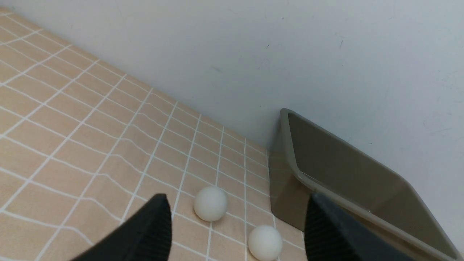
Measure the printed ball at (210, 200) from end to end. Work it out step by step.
Real span ≈ 3.9 cm
Edge pixels: (210, 186), (210, 221)
Apparent span = 221 − 186 = 35 px
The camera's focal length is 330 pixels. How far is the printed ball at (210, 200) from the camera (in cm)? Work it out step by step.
Distance = focal length × real span / apparent span = 330 × 3.9 / 35 = 36.8 cm
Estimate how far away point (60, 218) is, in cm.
28.4
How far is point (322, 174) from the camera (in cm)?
61.8
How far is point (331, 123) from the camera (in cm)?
59.6
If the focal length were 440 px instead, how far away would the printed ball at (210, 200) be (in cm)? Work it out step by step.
Distance = focal length × real span / apparent span = 440 × 3.9 / 35 = 49.0 cm
